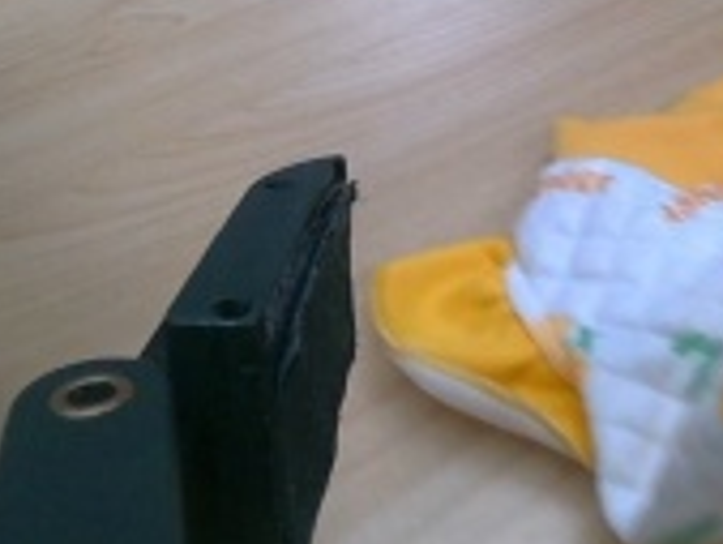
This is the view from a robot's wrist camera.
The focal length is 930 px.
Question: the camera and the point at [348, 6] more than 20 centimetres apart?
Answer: Yes

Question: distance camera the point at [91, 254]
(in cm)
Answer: 25.0

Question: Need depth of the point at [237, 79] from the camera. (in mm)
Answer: 285

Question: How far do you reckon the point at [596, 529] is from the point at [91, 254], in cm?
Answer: 14.3

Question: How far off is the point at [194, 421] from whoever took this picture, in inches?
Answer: 3.0

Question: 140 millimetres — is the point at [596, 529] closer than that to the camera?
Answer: No

